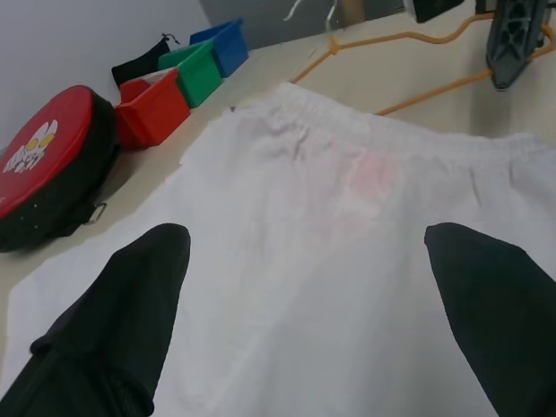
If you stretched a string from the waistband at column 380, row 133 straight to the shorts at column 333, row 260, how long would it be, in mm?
~139 mm

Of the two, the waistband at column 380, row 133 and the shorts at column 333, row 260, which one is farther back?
The waistband

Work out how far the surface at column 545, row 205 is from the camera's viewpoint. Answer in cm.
~20.2 cm

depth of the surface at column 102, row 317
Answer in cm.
~6.2 cm

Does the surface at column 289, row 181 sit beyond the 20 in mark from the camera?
No

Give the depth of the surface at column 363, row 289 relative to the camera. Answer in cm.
~20.4 cm

